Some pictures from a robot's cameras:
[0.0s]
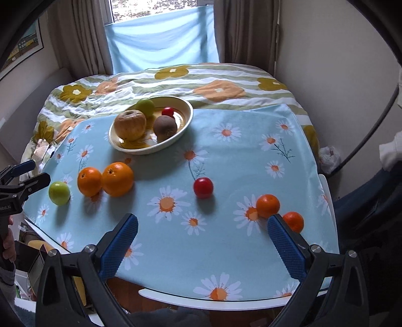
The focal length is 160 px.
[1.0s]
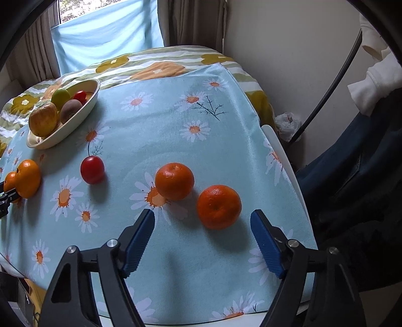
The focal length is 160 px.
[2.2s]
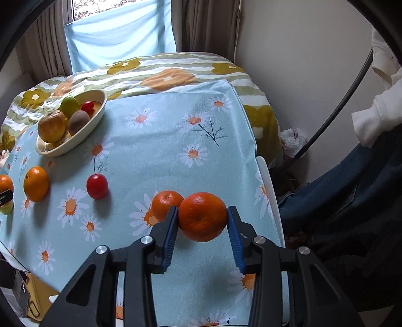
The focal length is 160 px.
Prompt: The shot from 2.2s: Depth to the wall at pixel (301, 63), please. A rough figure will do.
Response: about 471 mm

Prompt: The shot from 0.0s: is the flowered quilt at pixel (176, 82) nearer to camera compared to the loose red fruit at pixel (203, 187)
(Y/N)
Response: N

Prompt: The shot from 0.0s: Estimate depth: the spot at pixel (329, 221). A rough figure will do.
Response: about 163 mm

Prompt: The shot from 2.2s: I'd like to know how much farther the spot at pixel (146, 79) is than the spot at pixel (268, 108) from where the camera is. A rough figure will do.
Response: about 164 mm

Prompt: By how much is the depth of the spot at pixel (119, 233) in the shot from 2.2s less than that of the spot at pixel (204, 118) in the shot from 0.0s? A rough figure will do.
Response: 202 mm

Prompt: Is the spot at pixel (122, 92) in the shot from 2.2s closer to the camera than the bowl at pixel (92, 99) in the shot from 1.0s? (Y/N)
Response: N

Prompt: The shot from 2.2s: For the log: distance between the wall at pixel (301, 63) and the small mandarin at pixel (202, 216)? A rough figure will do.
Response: about 804 mm

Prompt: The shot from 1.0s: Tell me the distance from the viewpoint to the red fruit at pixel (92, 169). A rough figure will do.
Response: about 138 mm

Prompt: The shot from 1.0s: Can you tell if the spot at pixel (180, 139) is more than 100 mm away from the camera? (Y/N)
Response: Y

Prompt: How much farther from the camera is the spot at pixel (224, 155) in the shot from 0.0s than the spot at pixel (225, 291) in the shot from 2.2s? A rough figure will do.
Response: 162 mm

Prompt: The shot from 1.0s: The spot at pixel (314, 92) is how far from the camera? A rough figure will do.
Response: about 458 mm

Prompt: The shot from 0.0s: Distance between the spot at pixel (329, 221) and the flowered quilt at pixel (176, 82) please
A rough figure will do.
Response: about 1008 mm

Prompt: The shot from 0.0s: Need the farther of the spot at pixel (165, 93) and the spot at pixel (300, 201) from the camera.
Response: the spot at pixel (165, 93)

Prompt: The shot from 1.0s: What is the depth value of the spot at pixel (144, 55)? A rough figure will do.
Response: about 765 mm

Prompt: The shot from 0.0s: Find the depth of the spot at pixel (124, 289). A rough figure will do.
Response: about 155 mm

